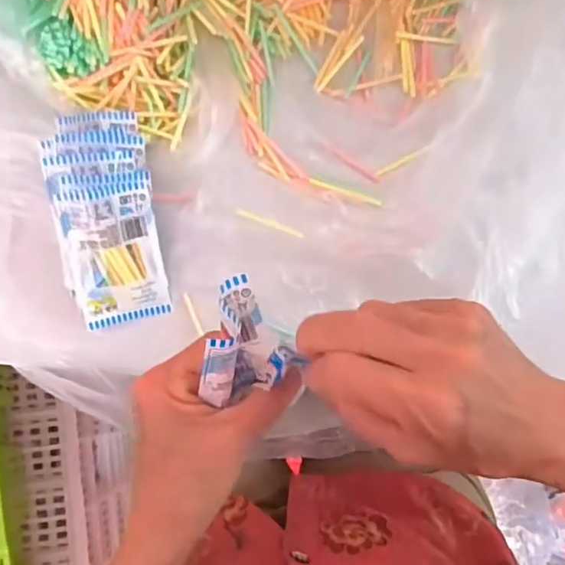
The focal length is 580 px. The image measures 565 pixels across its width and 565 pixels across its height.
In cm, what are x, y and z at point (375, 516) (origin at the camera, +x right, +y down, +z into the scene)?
(7.8, 19.7, 47.0)

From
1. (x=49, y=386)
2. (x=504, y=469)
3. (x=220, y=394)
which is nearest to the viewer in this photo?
(x=504, y=469)

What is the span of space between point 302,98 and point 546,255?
23.5 centimetres

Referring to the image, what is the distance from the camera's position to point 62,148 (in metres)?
0.448

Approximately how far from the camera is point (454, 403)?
22.7 cm

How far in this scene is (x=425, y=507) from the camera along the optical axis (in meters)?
0.495

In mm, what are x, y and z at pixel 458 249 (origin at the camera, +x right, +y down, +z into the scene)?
(139, -25, 458)

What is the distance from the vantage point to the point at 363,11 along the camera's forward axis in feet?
1.722

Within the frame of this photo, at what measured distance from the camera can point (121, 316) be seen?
464mm

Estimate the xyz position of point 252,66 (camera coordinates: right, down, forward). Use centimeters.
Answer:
(-2.4, -17.7, 50.7)

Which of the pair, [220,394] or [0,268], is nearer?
[220,394]

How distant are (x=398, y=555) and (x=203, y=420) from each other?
22.7 centimetres

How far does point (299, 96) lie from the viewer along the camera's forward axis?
505 millimetres

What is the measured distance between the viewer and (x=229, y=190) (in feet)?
1.579

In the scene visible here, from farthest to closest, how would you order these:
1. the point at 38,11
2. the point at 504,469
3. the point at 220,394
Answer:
the point at 38,11
the point at 220,394
the point at 504,469

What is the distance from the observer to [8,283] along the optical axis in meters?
0.460

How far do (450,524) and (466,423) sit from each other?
0.306m

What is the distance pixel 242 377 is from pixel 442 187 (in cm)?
25.1

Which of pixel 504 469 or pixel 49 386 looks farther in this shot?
pixel 49 386

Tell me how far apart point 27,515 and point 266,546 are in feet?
1.565

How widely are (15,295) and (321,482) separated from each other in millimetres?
313

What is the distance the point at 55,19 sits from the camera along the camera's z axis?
46.7 centimetres
